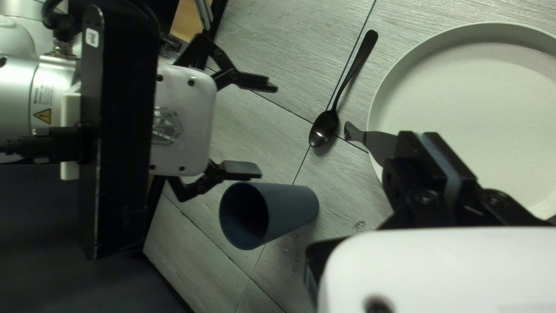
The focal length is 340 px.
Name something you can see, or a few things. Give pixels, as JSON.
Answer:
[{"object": "dark utensil", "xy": [383, 146]}]

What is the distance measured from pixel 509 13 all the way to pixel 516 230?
43.0cm

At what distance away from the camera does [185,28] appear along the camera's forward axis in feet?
2.468

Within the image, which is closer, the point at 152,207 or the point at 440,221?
the point at 440,221

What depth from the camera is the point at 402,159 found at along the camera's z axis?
14.1 centimetres

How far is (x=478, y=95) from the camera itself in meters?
0.414

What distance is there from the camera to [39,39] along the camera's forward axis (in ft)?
1.097

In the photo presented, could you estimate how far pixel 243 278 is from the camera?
64.0 cm

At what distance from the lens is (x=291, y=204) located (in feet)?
1.573

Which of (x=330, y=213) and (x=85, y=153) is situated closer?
(x=85, y=153)

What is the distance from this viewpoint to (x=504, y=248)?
0.246 feet

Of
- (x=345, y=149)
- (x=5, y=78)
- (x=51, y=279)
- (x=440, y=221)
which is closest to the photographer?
(x=440, y=221)

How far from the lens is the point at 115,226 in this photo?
0.757 feet

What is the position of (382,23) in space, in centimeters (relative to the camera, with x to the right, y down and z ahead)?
(15.4, -19.4, 48.9)

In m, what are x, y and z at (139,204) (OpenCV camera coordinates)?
(-0.098, 0.034, 0.240)

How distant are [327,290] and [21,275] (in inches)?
32.42

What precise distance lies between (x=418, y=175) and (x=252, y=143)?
0.514m
